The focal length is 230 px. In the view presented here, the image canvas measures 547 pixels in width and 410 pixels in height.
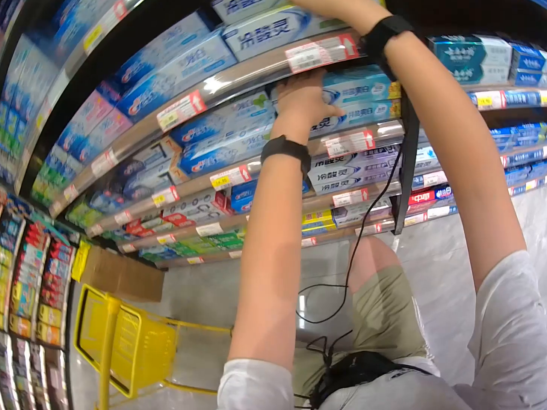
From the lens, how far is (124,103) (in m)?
0.315

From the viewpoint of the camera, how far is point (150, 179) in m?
0.520

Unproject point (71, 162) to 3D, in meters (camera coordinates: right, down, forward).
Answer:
(-0.510, -0.115, 0.409)

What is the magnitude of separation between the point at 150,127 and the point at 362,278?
0.585m

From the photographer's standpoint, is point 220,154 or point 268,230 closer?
point 268,230

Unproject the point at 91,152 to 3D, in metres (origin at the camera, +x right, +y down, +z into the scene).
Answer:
(-0.416, -0.125, 0.398)

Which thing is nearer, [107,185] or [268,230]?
[268,230]

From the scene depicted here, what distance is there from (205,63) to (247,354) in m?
0.365

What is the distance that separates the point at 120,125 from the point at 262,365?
45.4 centimetres

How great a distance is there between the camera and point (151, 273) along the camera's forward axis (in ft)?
3.403

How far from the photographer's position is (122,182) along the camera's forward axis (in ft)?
1.838

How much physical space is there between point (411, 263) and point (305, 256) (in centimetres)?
42.8

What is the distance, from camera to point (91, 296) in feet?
2.099

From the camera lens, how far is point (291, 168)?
252mm

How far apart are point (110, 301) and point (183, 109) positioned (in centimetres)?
40.3

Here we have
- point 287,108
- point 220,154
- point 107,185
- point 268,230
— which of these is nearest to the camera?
point 268,230

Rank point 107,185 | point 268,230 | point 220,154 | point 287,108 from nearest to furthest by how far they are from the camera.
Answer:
point 268,230, point 287,108, point 220,154, point 107,185

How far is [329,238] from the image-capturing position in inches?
31.32

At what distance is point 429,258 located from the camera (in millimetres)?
679

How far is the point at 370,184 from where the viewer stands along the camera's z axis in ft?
1.831

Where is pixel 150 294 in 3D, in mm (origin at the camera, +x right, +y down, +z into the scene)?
(-689, 494, 1091)

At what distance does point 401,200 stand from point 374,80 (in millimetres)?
393
